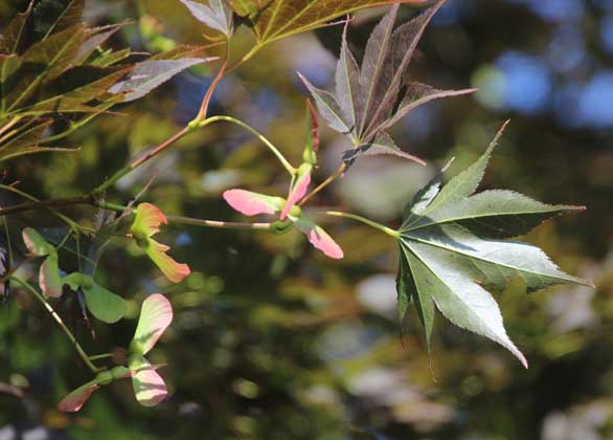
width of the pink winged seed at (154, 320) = 9 mm
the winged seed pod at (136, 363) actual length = 40 mm
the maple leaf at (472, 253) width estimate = 66 mm
